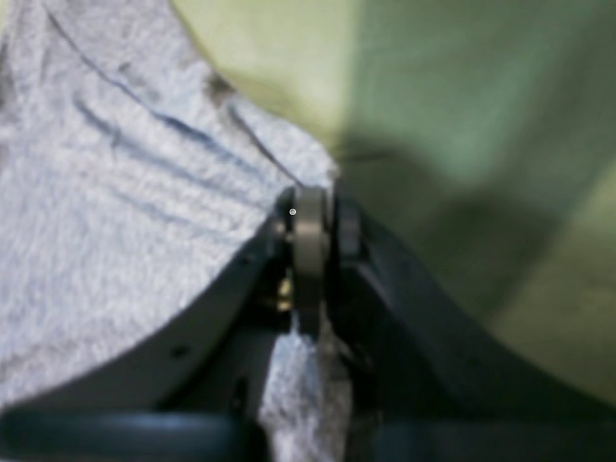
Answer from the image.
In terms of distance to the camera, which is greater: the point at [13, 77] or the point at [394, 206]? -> The point at [13, 77].
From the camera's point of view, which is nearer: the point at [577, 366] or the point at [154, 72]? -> The point at [577, 366].
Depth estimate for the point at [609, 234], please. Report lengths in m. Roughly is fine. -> Around 0.13 meters.
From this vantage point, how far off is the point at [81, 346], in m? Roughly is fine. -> Around 0.16 meters.
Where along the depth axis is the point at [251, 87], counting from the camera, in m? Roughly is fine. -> Around 0.18 meters.
